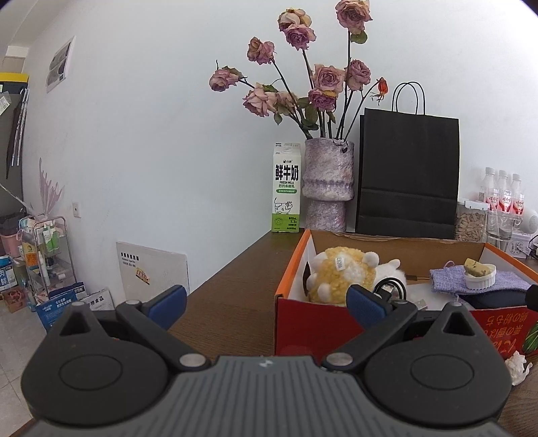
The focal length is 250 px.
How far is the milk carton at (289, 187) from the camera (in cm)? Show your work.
True size ≈ 7.0 cm
Edges: (273, 187), (300, 188)
Size in the image = √((300 − 273)² + (188 − 187)²) = 27 px
Depth = focal length × true size / size in the image = 250 × 7.0 / 27 = 64.8 cm
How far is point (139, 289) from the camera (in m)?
1.04
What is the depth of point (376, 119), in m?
0.53
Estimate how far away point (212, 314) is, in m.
0.28
